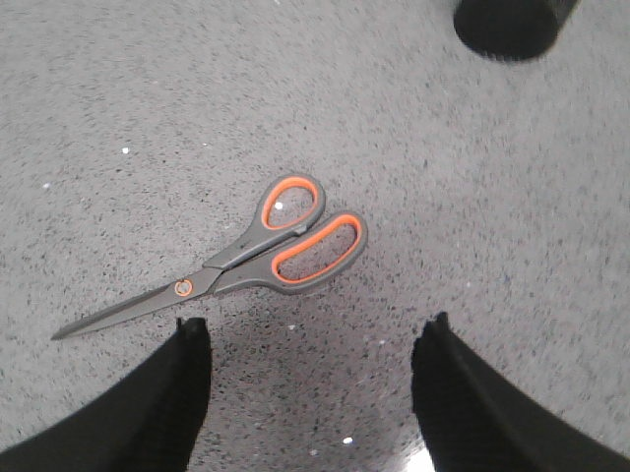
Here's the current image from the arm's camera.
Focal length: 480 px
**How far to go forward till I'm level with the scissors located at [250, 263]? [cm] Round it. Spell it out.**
Eighteen centimetres

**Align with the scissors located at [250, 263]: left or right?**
Left

